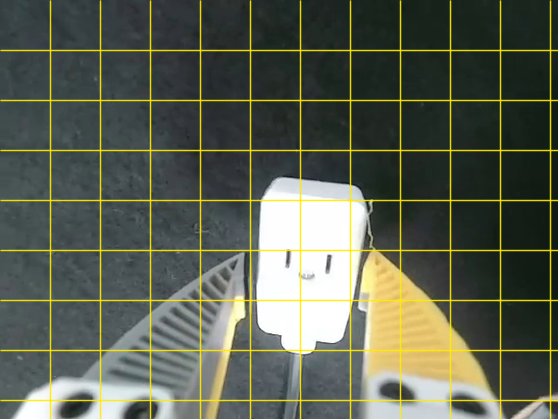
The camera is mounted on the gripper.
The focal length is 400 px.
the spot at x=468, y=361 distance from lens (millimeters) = 81
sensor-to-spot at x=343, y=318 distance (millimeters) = 118
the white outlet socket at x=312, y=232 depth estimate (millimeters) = 108
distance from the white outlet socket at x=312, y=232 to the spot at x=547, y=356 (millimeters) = 104
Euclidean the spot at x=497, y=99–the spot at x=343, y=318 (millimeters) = 80
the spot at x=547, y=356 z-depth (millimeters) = 140
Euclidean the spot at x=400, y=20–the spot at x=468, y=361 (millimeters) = 93
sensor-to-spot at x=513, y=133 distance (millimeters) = 121
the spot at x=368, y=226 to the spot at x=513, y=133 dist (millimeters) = 52
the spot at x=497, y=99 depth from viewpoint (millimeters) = 119
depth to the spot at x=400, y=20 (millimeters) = 117
